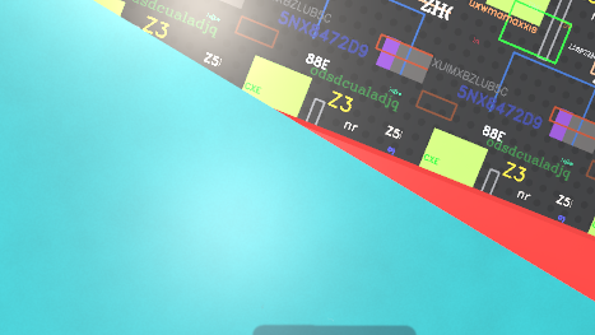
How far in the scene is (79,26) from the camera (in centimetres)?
18.1

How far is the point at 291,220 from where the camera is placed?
19.6 cm

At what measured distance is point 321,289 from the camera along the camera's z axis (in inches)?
7.89

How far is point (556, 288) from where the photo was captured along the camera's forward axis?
8.26 inches

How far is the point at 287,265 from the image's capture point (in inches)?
7.79

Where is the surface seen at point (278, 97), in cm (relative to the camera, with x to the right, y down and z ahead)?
(-3.5, -12.6, 95.6)

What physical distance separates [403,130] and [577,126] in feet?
1.092

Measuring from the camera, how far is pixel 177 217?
192 mm

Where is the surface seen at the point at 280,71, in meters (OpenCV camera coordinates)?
(-0.030, -0.172, 0.951)

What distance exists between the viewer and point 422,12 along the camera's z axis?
966mm

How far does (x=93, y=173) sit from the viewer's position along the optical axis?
7.37 inches

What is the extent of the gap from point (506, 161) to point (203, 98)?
3.041ft

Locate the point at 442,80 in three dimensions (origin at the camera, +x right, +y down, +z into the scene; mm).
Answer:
(266, -159, 984)

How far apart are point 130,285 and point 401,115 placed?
2.758 ft

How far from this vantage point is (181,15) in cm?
92.3
